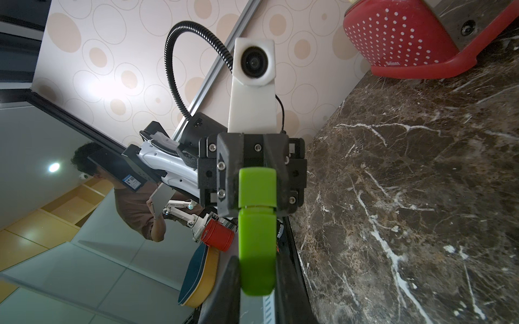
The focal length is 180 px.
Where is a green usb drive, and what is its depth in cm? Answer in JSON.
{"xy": [257, 213], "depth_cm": 8.5}
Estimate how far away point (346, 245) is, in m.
0.33
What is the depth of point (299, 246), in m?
0.43
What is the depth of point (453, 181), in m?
0.24
